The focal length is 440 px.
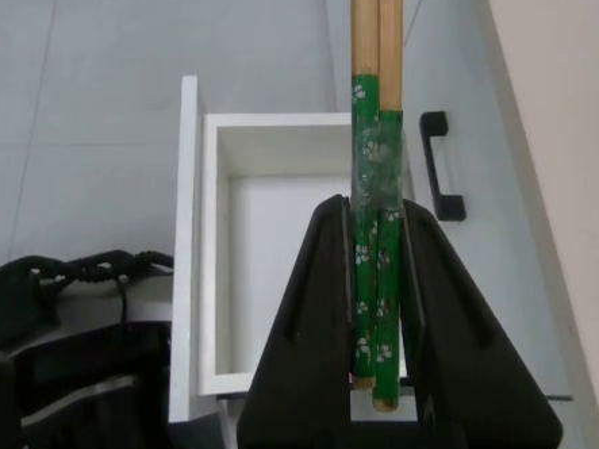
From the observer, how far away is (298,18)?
1345 mm

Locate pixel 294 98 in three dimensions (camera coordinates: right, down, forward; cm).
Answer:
(-1.4, -35.1, 124.0)

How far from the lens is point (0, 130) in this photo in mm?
1237

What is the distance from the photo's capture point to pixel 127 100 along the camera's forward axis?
1259 mm

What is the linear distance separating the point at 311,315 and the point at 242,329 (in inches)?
21.73

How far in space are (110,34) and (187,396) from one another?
1.25 meters

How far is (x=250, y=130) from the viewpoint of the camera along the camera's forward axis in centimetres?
57.7

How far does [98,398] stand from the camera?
0.77 m

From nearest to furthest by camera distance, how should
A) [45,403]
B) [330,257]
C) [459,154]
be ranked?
[330,257] < [459,154] < [45,403]

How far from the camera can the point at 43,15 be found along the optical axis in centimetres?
138.3

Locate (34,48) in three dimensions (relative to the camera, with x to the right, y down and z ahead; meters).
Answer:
(-0.759, -0.508, 1.339)

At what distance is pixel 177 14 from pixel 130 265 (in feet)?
2.88

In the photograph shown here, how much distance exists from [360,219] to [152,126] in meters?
1.23

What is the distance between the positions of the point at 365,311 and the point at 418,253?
17 mm

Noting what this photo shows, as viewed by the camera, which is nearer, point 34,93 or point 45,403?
point 45,403

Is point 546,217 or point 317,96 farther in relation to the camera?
point 317,96

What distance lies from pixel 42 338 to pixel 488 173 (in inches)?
29.66

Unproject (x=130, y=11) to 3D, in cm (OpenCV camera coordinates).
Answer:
(-50.4, -64.0, 137.3)

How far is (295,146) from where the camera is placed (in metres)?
0.60

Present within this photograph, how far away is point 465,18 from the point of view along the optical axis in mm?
335

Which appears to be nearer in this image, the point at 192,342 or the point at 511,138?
the point at 511,138

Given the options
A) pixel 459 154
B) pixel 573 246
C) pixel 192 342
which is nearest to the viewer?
pixel 573 246

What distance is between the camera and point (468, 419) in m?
0.07
